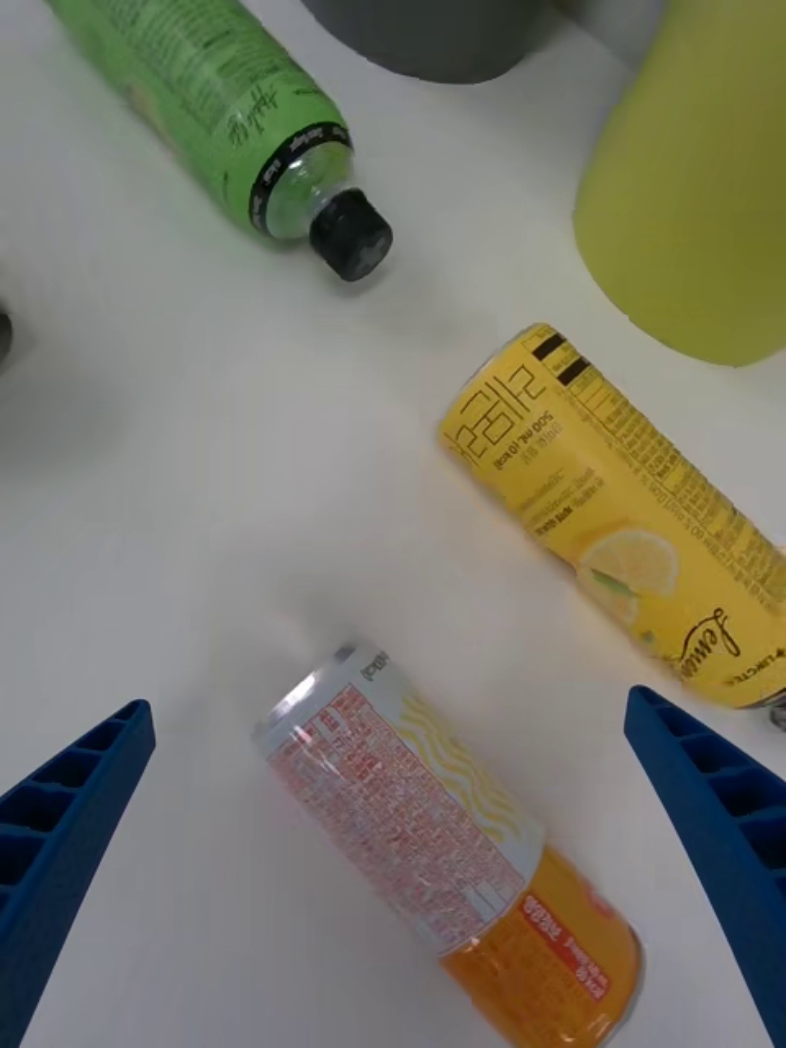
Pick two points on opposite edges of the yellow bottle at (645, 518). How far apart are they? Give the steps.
Real span ≈ 6.2 cm
Edge pixels: (581, 584), (695, 468)
Span in pixels = √((695 − 581)² + (584 − 468)²) = 163 px
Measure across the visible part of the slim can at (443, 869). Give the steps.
Real span ≈ 4.8 cm
Edge pixels: (397, 911), (516, 804)
Span in pixels = √((516 − 397)² + (911 − 804)²) = 160 px
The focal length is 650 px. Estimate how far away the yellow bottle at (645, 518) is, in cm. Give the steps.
Distance = focal length × real span ÷ span in pixels = 650 × 6.2 ÷ 163 = 24.7 cm
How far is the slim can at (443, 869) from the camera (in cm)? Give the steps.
Distance = focal length × real span ÷ span in pixels = 650 × 4.8 ÷ 160 = 19.5 cm
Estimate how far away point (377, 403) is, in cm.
28.9
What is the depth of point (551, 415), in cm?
23.6
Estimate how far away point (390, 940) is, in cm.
21.8
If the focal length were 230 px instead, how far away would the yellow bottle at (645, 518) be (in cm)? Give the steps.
Distance = focal length × real span ÷ span in pixels = 230 × 6.2 ÷ 163 = 8.7 cm
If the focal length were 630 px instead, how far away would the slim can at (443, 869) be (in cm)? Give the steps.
Distance = focal length × real span ÷ span in pixels = 630 × 4.8 ÷ 160 = 18.9 cm
